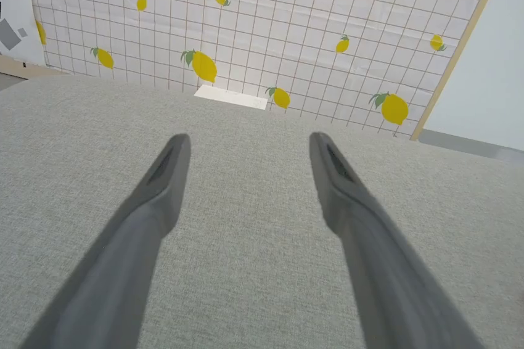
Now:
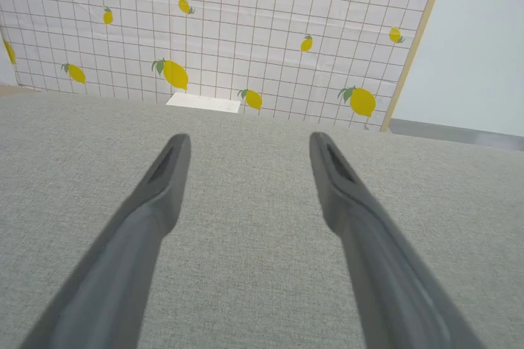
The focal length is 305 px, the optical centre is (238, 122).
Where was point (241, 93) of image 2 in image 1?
[269, 90]
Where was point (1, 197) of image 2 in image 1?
[47, 185]
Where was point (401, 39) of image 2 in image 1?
[442, 47]
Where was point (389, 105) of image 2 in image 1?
[422, 115]
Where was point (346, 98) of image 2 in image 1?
[378, 104]
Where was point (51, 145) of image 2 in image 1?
[95, 133]
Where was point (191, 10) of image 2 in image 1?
[226, 2]
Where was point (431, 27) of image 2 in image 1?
[472, 37]
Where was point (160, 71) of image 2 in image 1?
[189, 62]
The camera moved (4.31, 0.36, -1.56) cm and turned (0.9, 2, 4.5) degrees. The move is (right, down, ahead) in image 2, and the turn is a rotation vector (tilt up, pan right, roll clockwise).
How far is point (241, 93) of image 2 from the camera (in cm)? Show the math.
Same point in image 1: (269, 90)
Lens distortion: small
Without the rotation = (269, 90) rotated by (-0.9, -2, -4.5) degrees = (256, 93)
Shift in x = 256 - 241 = 15 px
Pixels from centre = 256 - 238 = 18 px
Depth = (focal length * move right - pixels from centre * move ahead) / shift = (305 * 4.31 - 18 * (-1.56)) / 15 = (1314.55 - (-28.08)) / 15 = 1342.63 / 15 = 89.5 cm
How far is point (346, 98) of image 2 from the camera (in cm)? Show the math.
Same point in image 1: (378, 104)
Lens distortion: small
Without the rotation = (378, 104) rotated by (-0.9, -2, -4.5) degrees = (364, 99)
Shift in x = 364 - 346 = 18 px
Pixels from centre = 364 - 238 = 126 px
Depth = (focal length * move right - pixels from centre * move ahead) / shift = (305 * 4.31 - 126 * (-1.56)) / 18 = (1314.55 - (-196.56)) / 18 = 1511.11 / 18 = 84.0 cm
